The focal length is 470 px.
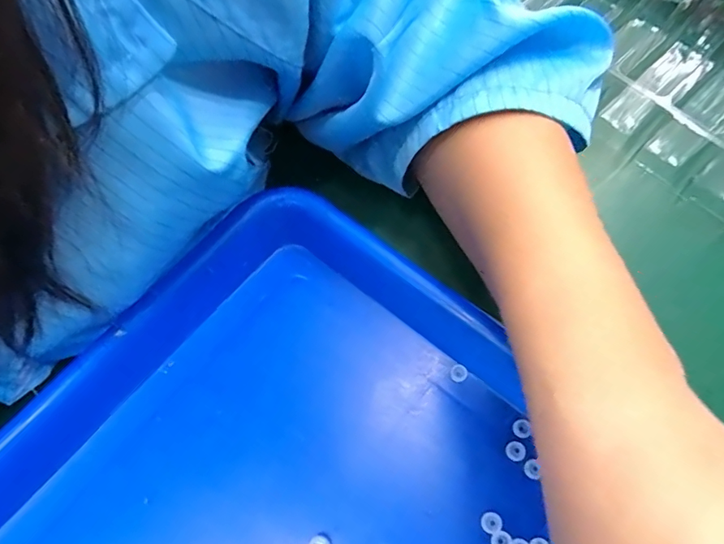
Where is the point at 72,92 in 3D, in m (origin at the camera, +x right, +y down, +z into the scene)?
(-0.082, -0.051, 0.136)

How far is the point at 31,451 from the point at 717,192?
0.371 meters

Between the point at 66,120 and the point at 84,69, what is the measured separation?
0.018 meters

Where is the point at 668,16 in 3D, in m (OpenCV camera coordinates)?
(0.207, -0.172, 0.315)

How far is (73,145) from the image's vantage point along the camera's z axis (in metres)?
0.147

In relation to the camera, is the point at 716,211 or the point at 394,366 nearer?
the point at 394,366

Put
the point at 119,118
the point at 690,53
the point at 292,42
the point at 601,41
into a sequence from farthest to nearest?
1. the point at 690,53
2. the point at 601,41
3. the point at 292,42
4. the point at 119,118

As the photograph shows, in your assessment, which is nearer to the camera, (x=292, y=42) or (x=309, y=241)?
(x=292, y=42)

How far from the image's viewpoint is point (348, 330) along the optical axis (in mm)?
235

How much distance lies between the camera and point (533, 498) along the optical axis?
19.7cm

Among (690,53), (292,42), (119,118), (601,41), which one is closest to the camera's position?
(119,118)

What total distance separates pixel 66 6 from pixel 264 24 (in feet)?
0.203

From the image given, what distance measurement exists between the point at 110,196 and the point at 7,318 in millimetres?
57

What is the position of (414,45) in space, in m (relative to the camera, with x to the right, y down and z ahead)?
(0.021, -0.092, 0.191)

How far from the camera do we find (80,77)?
0.439 feet

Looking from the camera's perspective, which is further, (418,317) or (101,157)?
(418,317)

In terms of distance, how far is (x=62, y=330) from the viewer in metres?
0.190

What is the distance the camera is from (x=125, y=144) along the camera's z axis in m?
0.153

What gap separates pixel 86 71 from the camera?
133 millimetres

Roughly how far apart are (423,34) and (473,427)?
0.169 metres

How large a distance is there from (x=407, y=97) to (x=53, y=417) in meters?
0.221

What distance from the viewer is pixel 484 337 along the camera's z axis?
0.671ft

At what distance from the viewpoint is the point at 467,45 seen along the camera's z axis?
184mm
